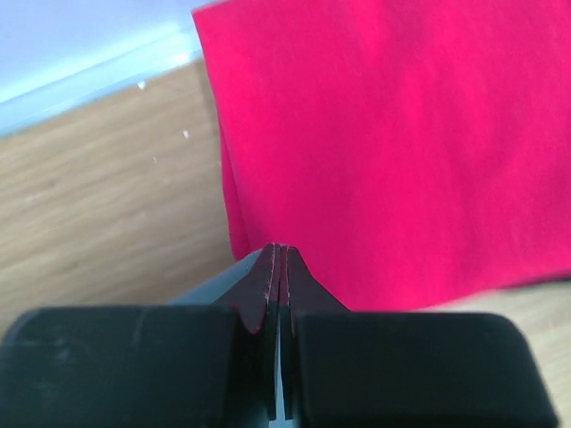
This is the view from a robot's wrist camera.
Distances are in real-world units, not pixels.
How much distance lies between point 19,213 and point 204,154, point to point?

15.6 cm

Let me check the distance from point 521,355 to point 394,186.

18.3 cm

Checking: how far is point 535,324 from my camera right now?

26.7 cm

